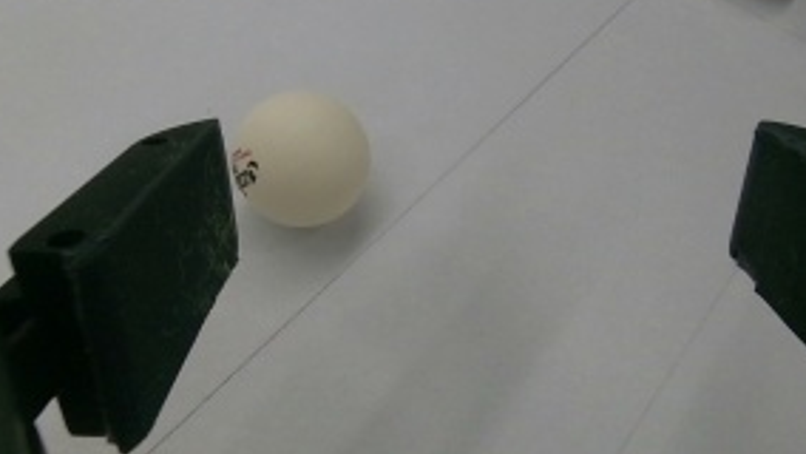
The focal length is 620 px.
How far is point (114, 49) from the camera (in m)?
0.23
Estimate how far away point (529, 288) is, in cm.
18.5
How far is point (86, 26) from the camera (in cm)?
23.3
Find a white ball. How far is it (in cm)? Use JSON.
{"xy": [302, 157], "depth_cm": 16.6}
